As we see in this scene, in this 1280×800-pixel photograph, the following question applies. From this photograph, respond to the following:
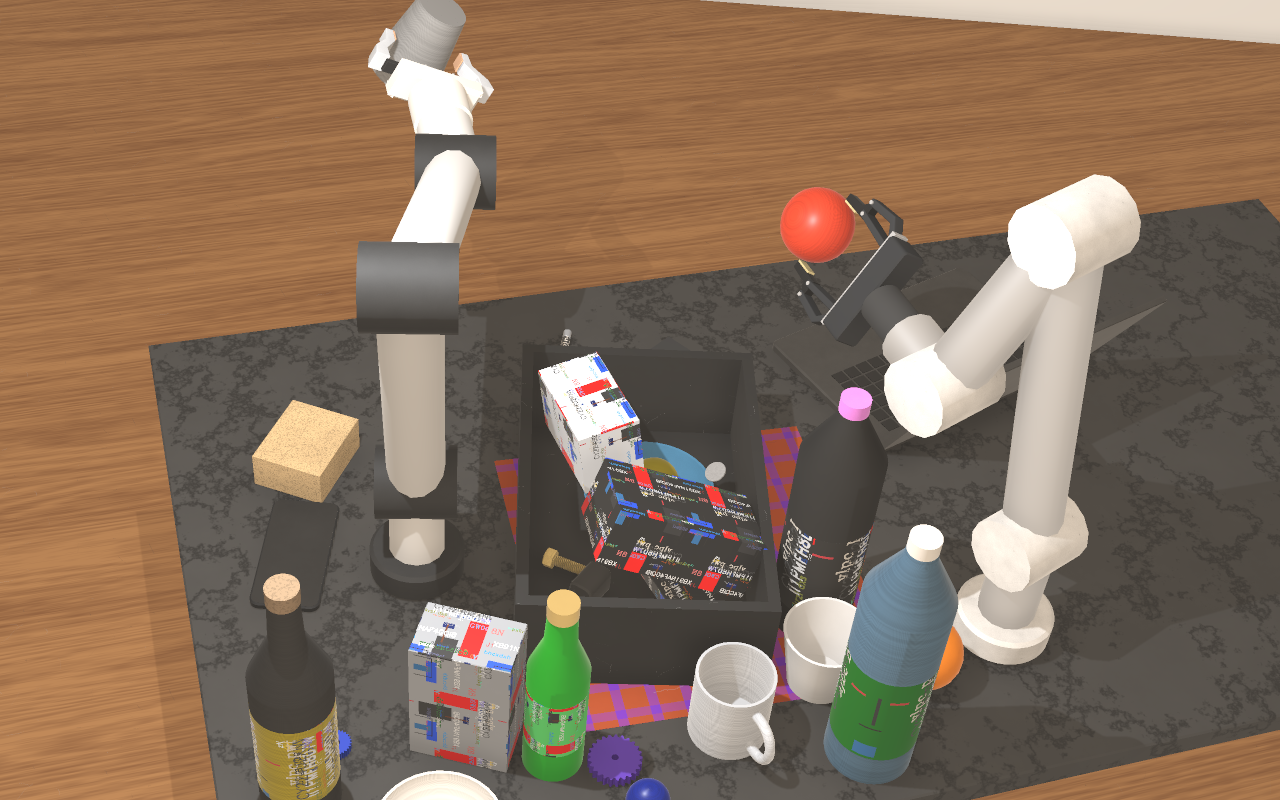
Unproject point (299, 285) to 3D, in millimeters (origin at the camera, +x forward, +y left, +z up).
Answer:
(3377, 660, 222)

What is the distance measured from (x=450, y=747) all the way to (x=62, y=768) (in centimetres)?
111.0

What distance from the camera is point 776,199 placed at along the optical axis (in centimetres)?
370.4

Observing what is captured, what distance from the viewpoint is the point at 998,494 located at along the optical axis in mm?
2015

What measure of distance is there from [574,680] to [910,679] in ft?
1.009

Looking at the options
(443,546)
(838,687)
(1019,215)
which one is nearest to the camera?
(1019,215)

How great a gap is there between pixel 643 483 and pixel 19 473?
62.73 inches

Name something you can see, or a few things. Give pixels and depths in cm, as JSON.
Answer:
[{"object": "charger", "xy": [592, 581], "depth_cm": 182.0}, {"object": "bottle", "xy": [292, 704], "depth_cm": 149.3}]

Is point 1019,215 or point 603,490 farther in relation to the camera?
point 603,490

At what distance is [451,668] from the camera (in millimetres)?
1593

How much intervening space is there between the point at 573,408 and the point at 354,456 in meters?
0.304

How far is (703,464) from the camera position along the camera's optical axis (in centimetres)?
200.8

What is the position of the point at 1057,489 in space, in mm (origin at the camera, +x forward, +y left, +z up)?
(1698, -407, -87)

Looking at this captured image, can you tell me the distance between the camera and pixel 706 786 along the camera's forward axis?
66.58 inches

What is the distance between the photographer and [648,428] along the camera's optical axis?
6.688 ft

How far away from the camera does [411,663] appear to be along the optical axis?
5.251 ft

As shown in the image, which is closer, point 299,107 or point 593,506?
point 593,506

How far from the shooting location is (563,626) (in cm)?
154.5
